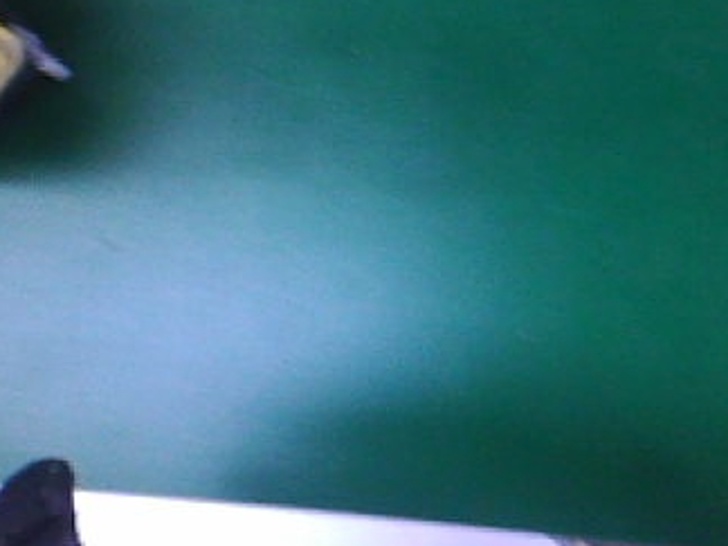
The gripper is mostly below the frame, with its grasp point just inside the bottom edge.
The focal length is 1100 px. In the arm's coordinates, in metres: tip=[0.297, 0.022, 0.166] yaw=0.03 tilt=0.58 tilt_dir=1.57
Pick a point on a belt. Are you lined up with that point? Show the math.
Belt: at (493, 129)
Going straight down, the gripper lands at: (432, 518)
Gap right in the picture ≈ 0.013 m
Gap up in the picture ≈ 0.071 m
Picture right, in the arm's axes = (cos(yaw), sin(yaw)) = (cos(0.03), sin(0.03)) = (1.000, 0.030)
Picture up, in the arm's axes = (-sin(yaw), cos(yaw)) = (-0.030, 1.000)
Move = gap right × picture right + gap up × picture up = 0.013 × (1.000, 0.030) + 0.071 × (-0.030, 1.000) = (0.011, 0.071) m
Target = tip + move = (0.297, 0.022) + (0.011, 0.071) = (0.308, 0.093) m
Length of the move = √(0.011² + 0.071²) = 0.072 m
Lined up (within 0.02 m)? 0.072 ≥ 0.02, so no
